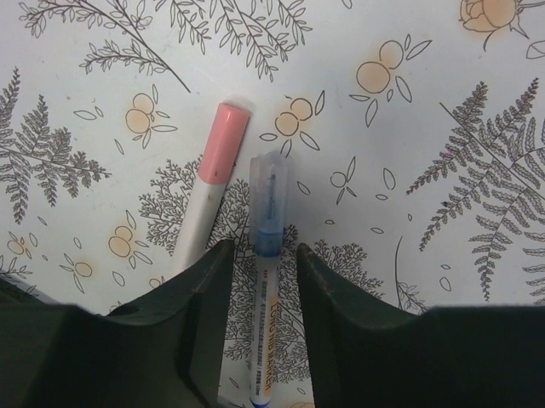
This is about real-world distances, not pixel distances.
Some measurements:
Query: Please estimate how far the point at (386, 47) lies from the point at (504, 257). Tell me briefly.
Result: Just about 0.106 m.
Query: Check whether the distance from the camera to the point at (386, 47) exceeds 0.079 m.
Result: yep
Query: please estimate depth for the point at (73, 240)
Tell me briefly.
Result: Around 0.157 m.
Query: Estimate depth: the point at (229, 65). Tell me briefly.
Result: Looks like 0.127 m.
